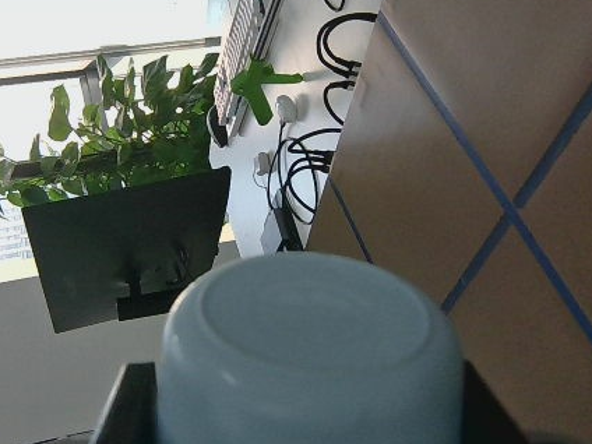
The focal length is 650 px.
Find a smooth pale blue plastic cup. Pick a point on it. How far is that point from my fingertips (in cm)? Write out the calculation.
Where the fingertips would meet: pixel (294, 391), depth ~ 16.0 cm
Smooth pale blue plastic cup: pixel (310, 367), depth ~ 10.8 cm
Forward = object depth - fingertip depth = 10.8 - 16.0 = -5.2 cm
Right of the fingertips ~ -0.1 cm
Down from the fingertips ~ -2.3 cm
Distance = sqrt(forward**2 + right**2 + down**2) = sqrt((-5.2)**2 + (-0.1)**2 + (-2.3)**2) = 5.7 cm
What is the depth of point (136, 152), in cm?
309.4
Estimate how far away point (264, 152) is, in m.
1.278
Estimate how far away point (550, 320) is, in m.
0.453
